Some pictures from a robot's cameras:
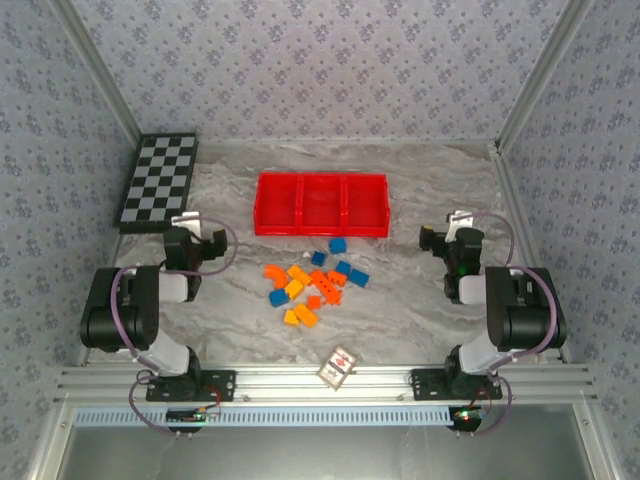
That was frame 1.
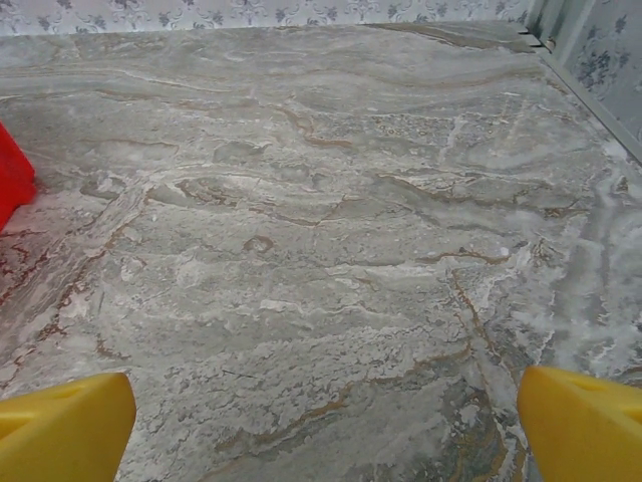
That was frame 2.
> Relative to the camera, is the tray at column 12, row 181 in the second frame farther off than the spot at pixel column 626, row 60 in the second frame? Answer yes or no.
no
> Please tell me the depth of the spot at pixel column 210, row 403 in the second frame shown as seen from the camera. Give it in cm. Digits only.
15.0
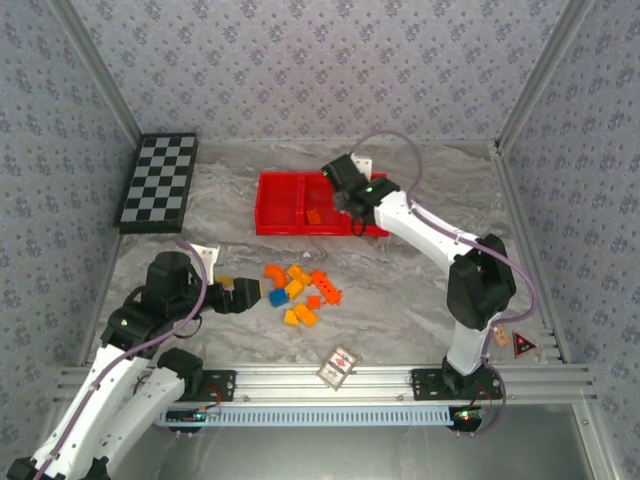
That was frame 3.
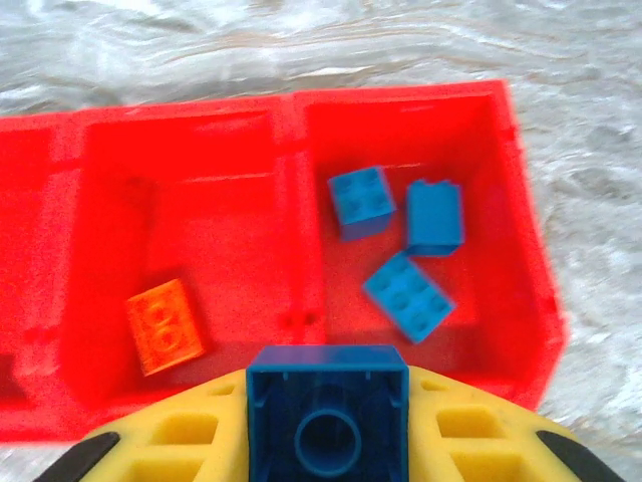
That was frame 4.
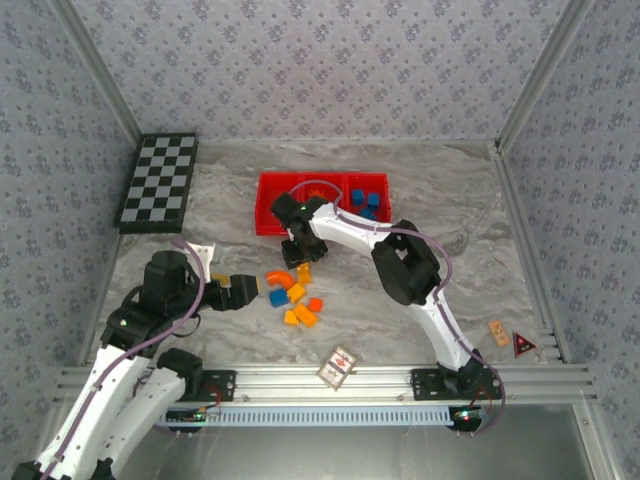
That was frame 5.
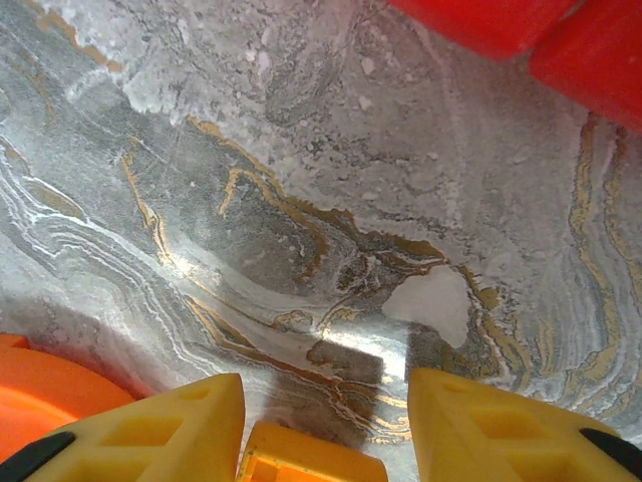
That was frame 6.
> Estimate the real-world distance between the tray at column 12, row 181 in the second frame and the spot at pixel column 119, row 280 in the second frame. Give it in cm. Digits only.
8.4
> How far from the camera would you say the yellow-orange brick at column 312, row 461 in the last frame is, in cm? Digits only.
9.1
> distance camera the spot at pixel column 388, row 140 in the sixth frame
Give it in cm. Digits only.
8.0
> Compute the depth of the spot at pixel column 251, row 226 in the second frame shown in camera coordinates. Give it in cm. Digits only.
20.7
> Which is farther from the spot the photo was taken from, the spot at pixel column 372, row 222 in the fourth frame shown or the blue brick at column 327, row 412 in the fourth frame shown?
spot at pixel column 372, row 222 in the fourth frame shown
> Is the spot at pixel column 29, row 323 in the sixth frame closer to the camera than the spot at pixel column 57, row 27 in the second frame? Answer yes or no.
yes
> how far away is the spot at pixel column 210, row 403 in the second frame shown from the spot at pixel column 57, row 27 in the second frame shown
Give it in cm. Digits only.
41.8
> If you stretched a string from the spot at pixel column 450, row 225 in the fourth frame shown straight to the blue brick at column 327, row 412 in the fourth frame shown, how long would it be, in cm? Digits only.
18.7
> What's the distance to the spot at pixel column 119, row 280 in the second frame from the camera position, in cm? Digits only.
18.6
